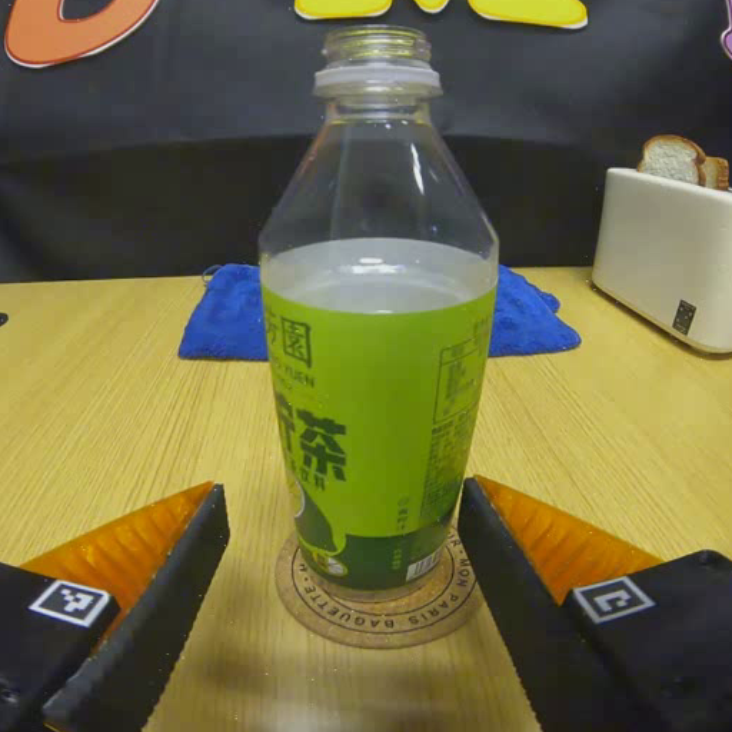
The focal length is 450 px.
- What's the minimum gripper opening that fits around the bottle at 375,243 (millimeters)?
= 51
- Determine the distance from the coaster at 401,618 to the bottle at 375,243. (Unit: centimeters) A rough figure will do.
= 15
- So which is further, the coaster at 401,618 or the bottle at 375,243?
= coaster
